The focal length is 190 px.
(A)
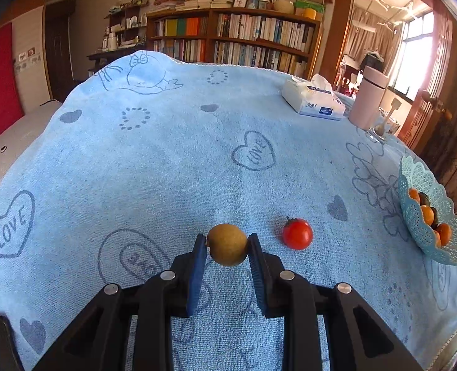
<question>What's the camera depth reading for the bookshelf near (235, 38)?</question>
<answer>114.4 cm</answer>
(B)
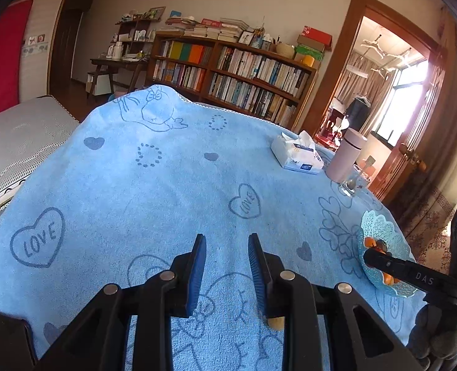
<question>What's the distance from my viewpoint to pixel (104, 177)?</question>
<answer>22.4 cm</answer>
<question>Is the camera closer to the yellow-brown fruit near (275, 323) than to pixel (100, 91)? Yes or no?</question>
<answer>Yes</answer>
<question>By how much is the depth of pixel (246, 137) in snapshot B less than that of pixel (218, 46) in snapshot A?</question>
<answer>76.6 cm</answer>
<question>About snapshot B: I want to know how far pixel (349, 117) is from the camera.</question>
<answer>375.5 cm</answer>
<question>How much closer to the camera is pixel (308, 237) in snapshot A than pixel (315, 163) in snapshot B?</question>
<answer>31.3 cm</answer>
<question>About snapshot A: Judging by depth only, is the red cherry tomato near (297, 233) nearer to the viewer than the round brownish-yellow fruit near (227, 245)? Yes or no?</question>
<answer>No</answer>
